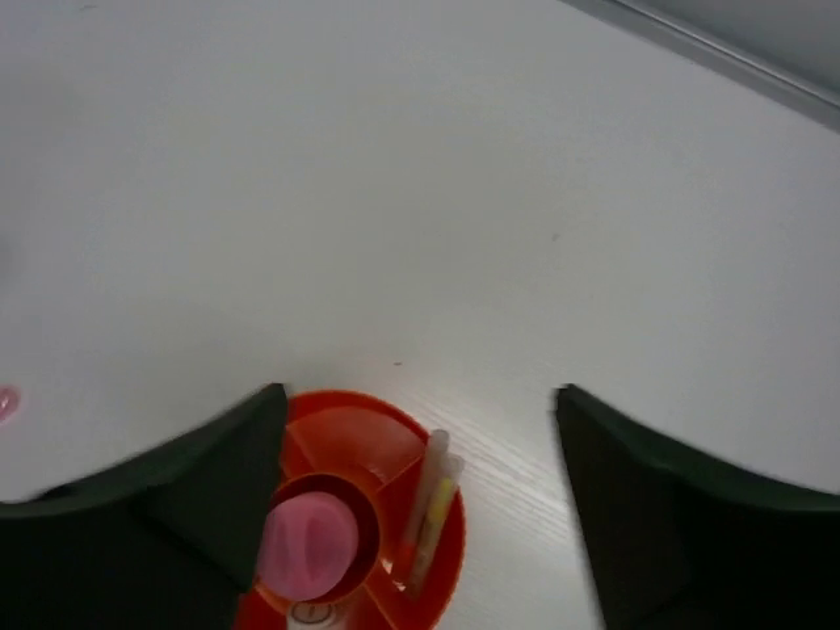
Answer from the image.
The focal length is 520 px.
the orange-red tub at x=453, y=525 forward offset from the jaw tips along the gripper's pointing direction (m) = 0.019
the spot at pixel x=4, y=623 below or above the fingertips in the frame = below
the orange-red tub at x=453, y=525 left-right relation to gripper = right
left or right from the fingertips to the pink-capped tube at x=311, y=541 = left
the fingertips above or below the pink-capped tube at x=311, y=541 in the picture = above
